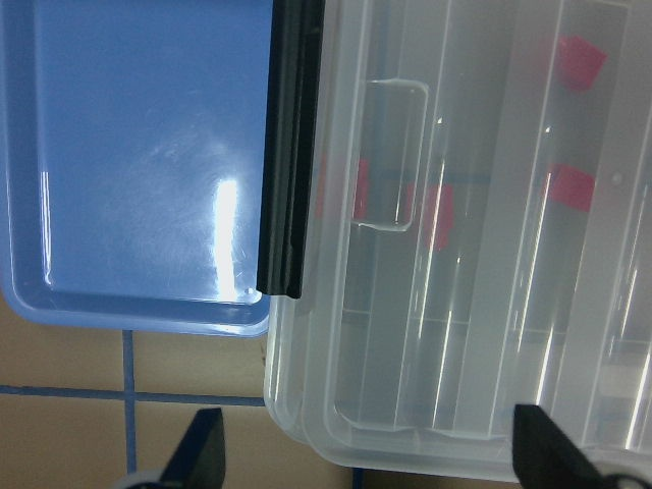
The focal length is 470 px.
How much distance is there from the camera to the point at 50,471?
1.655 ft

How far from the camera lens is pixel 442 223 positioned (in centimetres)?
44.9

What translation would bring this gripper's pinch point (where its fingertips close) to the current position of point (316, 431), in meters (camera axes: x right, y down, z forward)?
(-0.020, 0.062, 0.143)

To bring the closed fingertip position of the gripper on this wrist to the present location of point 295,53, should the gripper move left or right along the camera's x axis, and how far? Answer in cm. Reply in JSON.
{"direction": "left", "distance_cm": 3.0}

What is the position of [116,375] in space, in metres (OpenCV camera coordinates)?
(-0.217, 0.132, 0.483)

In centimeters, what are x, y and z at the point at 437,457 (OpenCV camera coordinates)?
(7.1, 13.8, 30.7)

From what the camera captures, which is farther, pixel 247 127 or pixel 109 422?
pixel 109 422

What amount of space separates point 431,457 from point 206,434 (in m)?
0.222

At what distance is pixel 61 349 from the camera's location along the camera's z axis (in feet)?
1.569

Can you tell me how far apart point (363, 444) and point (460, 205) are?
24.1cm

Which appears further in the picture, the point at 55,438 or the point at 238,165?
the point at 55,438

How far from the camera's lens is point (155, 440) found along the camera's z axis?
496 mm

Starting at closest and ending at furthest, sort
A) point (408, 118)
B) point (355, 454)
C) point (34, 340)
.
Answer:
1. point (355, 454)
2. point (408, 118)
3. point (34, 340)

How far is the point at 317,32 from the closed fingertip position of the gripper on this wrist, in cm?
19.1

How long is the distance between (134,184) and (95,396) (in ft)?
0.740

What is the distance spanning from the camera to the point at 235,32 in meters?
0.421

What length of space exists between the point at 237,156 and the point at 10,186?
0.667 feet

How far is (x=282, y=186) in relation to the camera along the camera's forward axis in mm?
262

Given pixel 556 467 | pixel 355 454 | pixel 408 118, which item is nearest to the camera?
pixel 556 467

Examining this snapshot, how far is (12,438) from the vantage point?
1.633 ft

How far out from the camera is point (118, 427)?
49.4cm

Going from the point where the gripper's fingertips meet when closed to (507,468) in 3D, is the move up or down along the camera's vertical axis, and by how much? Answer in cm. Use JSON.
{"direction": "down", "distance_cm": 9.2}

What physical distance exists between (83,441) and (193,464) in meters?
0.470

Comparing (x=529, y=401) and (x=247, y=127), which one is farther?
(x=529, y=401)

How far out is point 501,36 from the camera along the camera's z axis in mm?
416

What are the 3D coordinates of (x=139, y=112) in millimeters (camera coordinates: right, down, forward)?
(-174, -123, 433)

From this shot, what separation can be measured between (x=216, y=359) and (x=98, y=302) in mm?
126
